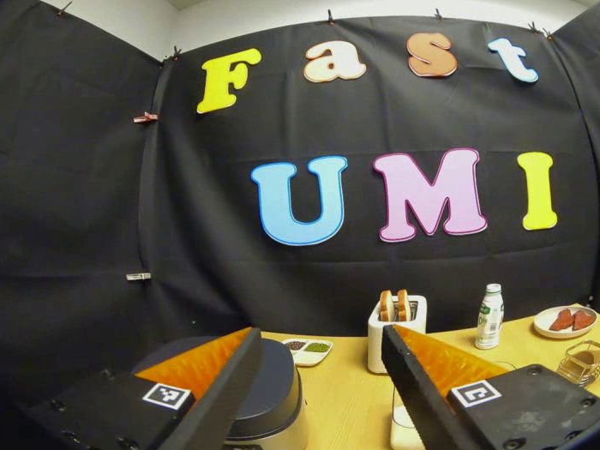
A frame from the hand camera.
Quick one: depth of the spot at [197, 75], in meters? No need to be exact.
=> 1.01 meters
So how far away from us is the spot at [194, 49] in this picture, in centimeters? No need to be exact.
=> 104 centimeters
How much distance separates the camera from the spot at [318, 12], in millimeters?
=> 900 millimeters
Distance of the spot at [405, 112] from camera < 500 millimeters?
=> nope
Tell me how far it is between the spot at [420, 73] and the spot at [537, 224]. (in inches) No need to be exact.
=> 28 inches
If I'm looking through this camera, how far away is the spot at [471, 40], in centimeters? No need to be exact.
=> 65 centimeters
